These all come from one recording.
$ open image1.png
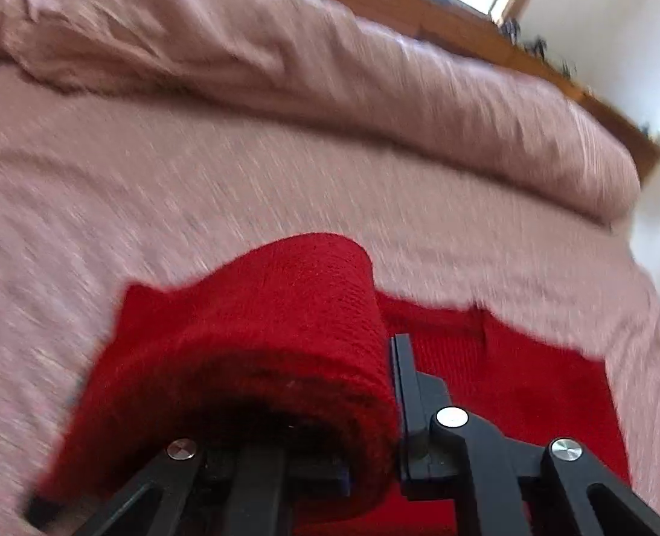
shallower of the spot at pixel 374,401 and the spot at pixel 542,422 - The spot at pixel 374,401.
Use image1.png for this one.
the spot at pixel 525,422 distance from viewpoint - 25.9 cm.
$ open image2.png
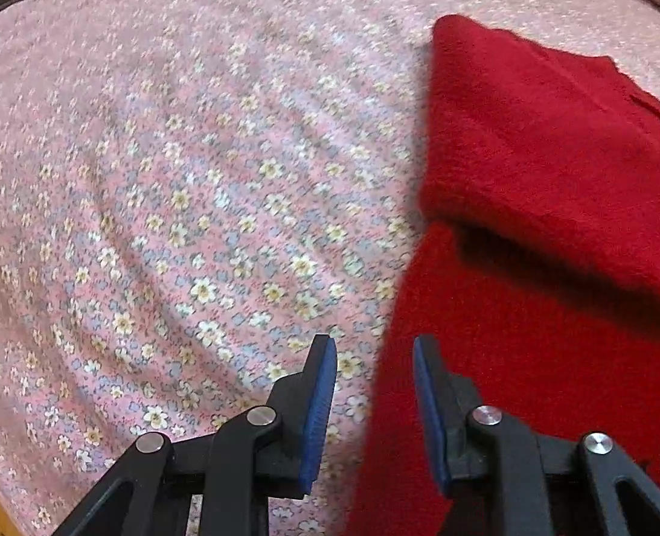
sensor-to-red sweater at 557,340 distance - 14.5 cm.
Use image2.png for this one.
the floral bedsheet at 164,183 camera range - 17.5 cm.
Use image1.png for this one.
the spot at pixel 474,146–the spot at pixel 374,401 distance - 59.1 cm.
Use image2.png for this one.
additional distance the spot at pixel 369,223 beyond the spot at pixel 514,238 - 3.0 cm.
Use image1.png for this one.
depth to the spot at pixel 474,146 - 56.3 cm.
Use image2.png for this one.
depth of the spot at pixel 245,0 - 23.2 cm.
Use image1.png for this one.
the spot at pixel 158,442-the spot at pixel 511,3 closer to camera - The spot at pixel 158,442.
